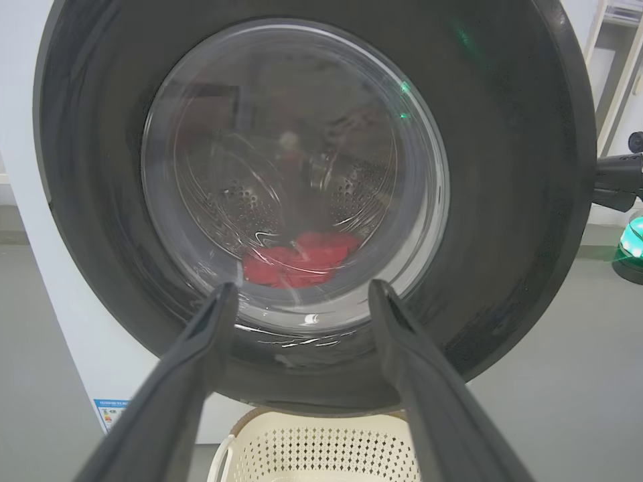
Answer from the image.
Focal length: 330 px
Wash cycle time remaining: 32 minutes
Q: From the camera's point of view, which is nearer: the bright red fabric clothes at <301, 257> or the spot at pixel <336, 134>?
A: the spot at pixel <336, 134>
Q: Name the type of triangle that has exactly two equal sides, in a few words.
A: An isosceles triangle
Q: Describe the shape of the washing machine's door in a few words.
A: Round, like a circle
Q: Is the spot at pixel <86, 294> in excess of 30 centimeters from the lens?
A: yep
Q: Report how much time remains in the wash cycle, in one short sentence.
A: The wash cycle has 32 minutes remaining.
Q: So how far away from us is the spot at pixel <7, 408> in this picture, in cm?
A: 60.1 centimeters
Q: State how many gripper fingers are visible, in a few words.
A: Two gripper fingers
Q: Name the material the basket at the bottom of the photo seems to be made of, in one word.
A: Plastic
